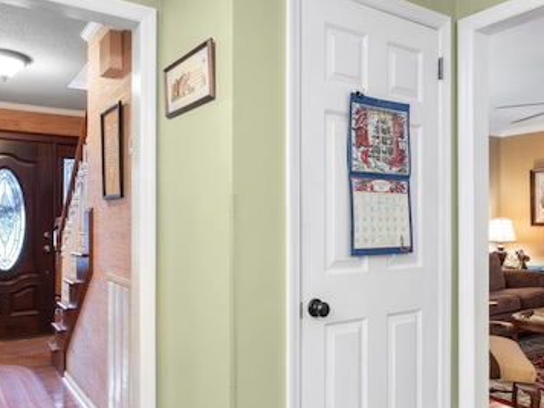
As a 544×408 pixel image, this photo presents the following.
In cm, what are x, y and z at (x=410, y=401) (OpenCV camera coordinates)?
(58, 83, 212)

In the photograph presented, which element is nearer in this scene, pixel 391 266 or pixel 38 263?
pixel 391 266

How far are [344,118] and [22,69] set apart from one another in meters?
3.20

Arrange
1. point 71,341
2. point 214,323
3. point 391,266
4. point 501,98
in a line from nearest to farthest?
point 214,323 < point 391,266 < point 71,341 < point 501,98

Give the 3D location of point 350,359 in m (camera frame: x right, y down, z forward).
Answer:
(0.30, 0.60, 1.93)

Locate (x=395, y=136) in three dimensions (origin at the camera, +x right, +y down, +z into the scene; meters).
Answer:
(0.49, -0.27, 2.08)

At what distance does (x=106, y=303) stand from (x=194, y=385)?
1246 millimetres

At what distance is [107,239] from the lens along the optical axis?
2951 millimetres

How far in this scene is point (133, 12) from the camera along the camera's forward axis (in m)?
2.11

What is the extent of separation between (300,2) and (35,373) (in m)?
3.58

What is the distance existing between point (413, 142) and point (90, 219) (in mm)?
2107

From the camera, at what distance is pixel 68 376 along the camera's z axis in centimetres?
373

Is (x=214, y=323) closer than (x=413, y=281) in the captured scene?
Yes

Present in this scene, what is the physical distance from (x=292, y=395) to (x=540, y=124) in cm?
591

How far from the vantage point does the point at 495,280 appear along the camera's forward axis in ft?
18.3

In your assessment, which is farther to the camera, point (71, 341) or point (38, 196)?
point (38, 196)

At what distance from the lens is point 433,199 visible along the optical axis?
223cm

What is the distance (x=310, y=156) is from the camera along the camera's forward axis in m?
1.86

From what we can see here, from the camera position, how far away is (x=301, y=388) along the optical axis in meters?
1.79

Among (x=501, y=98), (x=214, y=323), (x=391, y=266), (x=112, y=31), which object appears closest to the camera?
(x=214, y=323)

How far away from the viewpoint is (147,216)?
212 centimetres

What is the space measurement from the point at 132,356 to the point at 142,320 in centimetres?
22

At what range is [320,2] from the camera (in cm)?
190
